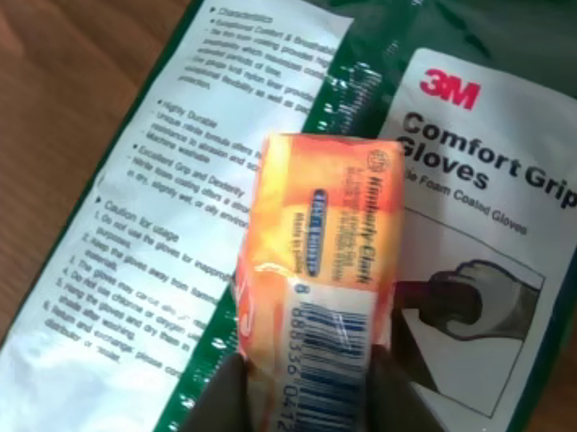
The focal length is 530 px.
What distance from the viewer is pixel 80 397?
13.7 cm

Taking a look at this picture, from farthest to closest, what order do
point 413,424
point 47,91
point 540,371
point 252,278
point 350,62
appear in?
point 47,91, point 350,62, point 540,371, point 252,278, point 413,424

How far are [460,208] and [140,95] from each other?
0.336 feet

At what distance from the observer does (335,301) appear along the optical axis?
87 mm

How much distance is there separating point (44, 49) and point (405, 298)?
0.470 ft

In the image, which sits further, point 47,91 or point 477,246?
point 47,91

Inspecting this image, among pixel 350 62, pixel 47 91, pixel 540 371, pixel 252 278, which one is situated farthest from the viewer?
pixel 47 91

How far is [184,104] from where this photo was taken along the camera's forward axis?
0.515 feet

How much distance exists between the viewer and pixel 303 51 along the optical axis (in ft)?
0.504

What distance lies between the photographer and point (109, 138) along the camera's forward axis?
6.57 inches

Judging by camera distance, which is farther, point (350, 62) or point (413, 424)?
point (350, 62)

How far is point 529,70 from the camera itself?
14.5 cm

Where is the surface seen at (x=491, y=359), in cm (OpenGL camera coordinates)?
(4.9, -3.5, -12.6)

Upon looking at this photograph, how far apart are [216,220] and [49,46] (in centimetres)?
9.1

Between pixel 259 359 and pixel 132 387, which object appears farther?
pixel 132 387

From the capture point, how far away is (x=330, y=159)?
9.3 cm

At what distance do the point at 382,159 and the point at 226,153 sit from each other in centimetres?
6.7

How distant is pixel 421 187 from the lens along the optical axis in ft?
0.451

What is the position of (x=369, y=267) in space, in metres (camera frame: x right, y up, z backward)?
(0.014, -0.008, -0.088)

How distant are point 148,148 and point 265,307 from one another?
0.085 metres

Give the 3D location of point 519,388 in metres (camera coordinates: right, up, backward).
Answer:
(0.055, -0.042, -0.126)

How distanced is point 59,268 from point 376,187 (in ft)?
0.335

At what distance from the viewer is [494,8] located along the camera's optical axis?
0.500 ft
